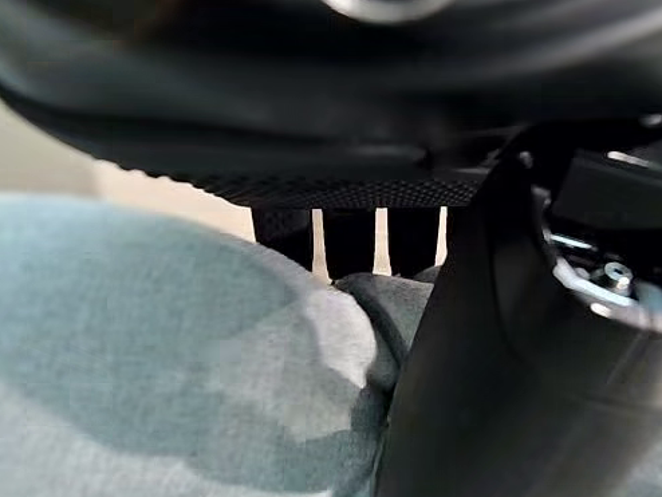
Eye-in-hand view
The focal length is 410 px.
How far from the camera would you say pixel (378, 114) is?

2.3 in.

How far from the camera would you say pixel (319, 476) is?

3.3 in.

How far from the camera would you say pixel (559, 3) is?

1.7 in.

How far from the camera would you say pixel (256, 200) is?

3.5 in.

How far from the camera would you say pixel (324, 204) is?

3.4 in.

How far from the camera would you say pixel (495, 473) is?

2.9 in.

